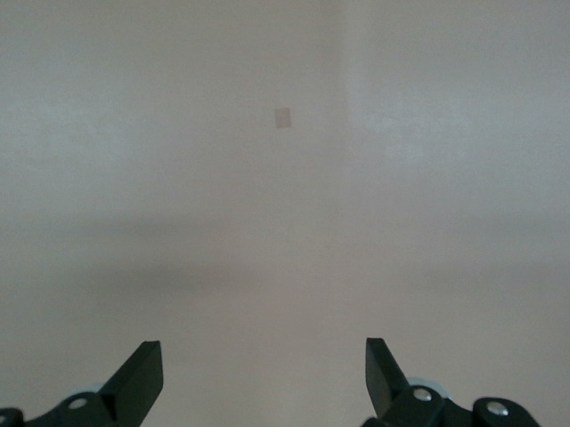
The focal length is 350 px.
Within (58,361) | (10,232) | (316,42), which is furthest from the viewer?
(58,361)

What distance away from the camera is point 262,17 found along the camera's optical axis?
498mm

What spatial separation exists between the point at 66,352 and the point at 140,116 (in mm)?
411

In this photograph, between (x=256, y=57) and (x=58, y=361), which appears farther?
(x=58, y=361)

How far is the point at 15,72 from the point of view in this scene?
50.1cm

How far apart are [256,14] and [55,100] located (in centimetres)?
32.3

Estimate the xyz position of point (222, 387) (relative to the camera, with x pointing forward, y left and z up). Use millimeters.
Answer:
(593, 113, -294)

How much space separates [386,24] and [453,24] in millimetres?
100

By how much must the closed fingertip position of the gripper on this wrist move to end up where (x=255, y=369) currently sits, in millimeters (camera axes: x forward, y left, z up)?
(425, 46, -199)

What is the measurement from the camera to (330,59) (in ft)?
1.673

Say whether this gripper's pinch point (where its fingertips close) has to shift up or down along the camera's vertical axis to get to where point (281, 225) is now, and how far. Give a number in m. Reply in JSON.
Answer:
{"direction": "up", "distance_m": 0.049}

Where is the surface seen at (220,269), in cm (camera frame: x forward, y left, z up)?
(55.9, 10.9, -8.5)

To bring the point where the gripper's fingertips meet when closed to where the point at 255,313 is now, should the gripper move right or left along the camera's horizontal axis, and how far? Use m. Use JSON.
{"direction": "left", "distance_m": 0.044}

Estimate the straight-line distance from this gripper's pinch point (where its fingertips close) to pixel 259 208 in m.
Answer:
0.390

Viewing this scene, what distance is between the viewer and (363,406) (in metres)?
0.606

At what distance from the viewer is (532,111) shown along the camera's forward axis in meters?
0.530

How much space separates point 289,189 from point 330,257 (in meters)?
0.129

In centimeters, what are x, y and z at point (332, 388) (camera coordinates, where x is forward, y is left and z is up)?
(59.9, -7.8, -29.9)

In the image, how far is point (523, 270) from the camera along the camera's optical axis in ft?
1.881

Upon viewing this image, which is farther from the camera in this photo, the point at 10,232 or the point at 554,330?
the point at 554,330

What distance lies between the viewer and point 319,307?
575mm

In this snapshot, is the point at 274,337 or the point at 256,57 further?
the point at 274,337

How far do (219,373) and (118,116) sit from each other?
44.7 centimetres

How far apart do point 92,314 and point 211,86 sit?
0.415 meters

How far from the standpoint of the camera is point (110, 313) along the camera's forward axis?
56.5 cm

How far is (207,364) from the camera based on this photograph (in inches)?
23.03

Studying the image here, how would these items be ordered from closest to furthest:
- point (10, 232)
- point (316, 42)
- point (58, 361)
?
point (316, 42), point (10, 232), point (58, 361)
